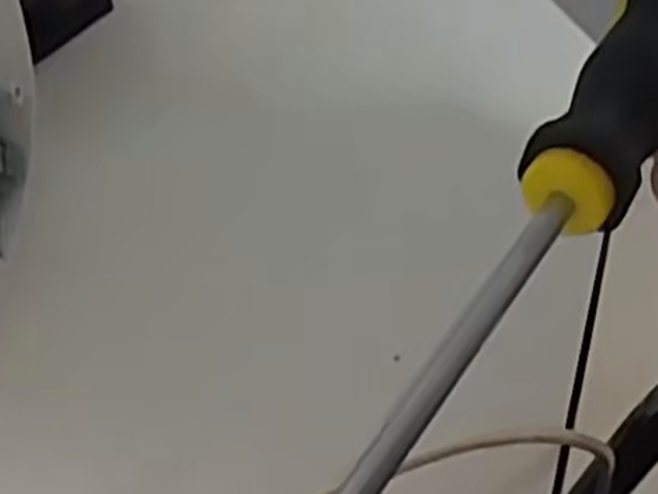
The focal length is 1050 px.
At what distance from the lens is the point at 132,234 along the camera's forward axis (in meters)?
0.437

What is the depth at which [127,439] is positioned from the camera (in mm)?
293

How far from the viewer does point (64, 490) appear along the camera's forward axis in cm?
28.2

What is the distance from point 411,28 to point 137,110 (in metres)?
0.157

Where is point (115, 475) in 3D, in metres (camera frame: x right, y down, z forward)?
(-0.056, 0.061, 0.284)

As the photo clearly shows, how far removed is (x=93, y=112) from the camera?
0.404m

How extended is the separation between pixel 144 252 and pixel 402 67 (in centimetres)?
16.9

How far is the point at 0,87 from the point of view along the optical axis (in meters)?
0.331

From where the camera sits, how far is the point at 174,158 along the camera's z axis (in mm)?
421

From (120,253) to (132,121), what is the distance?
59 mm

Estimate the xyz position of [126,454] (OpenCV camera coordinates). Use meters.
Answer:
(-0.054, 0.056, 0.289)

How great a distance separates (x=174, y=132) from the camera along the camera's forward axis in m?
0.415

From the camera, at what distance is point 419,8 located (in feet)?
1.625

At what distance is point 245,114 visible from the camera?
412 mm

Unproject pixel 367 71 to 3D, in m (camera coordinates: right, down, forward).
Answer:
(0.019, -0.087, 0.524)
